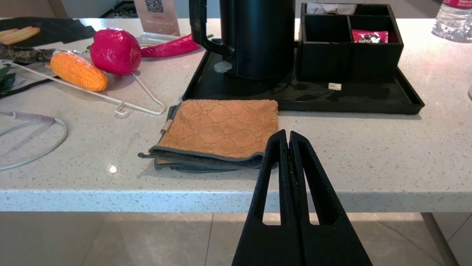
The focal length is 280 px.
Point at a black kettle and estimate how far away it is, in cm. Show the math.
Position in the image: (255, 49)
Edge pixels: (193, 39), (293, 39)
Size in the image = 293 − 193 = 100 px
True size ≈ 16.7 cm
Distance from the camera = focal length × true size ÷ size in the image = 280 × 16.7 ÷ 100 = 46.8 cm
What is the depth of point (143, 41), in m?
0.61
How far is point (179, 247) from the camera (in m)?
1.19
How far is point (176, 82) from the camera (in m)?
0.47
